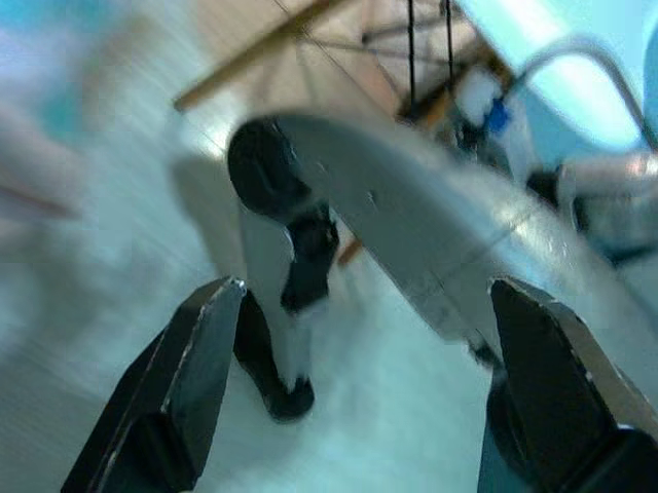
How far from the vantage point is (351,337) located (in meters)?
0.785

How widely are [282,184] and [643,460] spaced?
307mm

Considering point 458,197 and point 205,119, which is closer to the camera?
point 458,197

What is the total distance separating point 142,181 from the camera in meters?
0.597

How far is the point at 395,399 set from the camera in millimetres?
801

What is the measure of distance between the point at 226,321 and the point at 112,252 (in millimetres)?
510

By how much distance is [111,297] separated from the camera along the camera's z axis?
52.2cm

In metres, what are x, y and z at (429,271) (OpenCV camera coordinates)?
(0.056, 0.015, 0.241)

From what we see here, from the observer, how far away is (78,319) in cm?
49.1

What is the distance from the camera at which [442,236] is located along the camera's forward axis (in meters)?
0.229

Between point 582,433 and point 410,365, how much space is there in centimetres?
81.7

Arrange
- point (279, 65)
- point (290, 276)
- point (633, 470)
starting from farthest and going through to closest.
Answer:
1. point (279, 65)
2. point (290, 276)
3. point (633, 470)

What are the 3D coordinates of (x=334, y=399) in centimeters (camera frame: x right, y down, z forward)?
(0.3, 26.2, 71.3)

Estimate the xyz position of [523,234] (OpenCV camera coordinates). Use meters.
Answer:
(0.098, -0.006, 0.213)

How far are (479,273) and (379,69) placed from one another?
91.2 centimetres

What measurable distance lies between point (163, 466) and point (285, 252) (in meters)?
0.321

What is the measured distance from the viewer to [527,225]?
0.217 metres

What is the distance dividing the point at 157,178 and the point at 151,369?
23.52 inches

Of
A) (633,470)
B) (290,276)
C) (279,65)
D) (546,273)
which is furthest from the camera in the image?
(279,65)

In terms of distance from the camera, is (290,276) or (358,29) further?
(358,29)

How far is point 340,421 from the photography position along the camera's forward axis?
2.317ft

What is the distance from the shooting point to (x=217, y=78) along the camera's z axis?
0.583m

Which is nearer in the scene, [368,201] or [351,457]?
[368,201]
